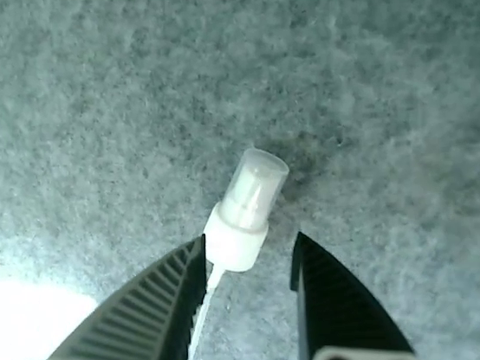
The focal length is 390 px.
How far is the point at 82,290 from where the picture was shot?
20.8 centimetres

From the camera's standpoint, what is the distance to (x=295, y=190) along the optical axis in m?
0.150

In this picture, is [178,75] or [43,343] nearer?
[178,75]

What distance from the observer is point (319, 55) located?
0.426 ft

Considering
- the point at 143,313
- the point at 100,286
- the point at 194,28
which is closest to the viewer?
the point at 143,313

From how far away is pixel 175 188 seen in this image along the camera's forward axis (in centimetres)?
16.6

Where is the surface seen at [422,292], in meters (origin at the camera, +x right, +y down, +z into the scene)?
(0.072, 0.044, 0.153)

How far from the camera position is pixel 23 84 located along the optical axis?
0.169 m

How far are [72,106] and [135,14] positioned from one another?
4.9 centimetres

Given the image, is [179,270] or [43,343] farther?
[43,343]

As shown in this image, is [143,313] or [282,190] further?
[282,190]

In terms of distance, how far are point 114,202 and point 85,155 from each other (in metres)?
0.024

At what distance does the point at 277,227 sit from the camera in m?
0.159

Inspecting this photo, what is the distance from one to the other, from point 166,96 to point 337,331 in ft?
0.347

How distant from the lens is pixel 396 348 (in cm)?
7.8

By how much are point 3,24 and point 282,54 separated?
115 mm

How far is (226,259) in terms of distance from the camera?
5.57 inches

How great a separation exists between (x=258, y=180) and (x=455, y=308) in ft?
0.312

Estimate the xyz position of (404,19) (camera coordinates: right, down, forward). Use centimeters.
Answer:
(5.0, -4.9, 11.9)

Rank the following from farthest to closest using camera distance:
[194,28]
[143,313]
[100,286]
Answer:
[100,286], [194,28], [143,313]

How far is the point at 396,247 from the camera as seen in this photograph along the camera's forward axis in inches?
5.84

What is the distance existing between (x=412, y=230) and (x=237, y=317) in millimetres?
90

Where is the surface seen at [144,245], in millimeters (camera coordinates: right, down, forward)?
(-44, 30, 183)
